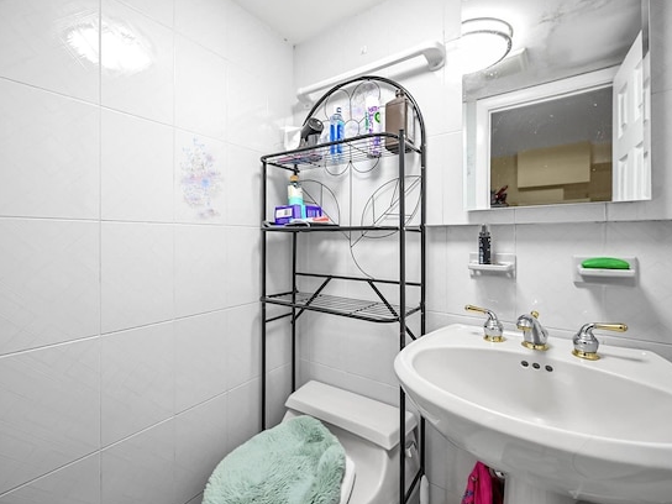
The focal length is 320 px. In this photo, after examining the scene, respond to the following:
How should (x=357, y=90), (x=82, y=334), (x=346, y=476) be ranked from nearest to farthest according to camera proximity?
(x=82, y=334)
(x=346, y=476)
(x=357, y=90)

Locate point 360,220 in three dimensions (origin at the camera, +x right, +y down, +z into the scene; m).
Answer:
(0.10, -0.14, 1.35)

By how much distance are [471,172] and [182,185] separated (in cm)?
98

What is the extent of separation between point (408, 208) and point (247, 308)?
2.51 ft

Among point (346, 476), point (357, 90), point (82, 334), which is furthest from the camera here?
point (357, 90)

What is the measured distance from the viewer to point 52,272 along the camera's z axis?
77 cm

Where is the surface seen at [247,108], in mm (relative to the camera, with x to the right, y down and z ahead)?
(-369, -598, 1289)

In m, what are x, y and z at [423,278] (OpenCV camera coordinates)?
(0.31, 0.09, 1.16)

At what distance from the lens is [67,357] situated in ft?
2.61

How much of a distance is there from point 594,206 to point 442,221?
414 mm

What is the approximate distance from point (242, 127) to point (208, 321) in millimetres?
779

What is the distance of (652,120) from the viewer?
87 cm

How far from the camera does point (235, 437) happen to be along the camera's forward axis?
125 centimetres

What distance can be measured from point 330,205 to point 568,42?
939 millimetres

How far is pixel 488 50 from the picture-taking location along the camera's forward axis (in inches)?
41.8

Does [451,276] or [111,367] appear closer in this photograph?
[111,367]

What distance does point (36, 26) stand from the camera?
2.38 ft

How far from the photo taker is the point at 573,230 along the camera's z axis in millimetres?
968

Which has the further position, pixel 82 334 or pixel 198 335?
pixel 198 335

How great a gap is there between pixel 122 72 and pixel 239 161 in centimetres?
46

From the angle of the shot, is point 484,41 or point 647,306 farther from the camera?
point 484,41

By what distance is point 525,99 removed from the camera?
102 centimetres

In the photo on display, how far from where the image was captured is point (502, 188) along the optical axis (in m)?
1.05
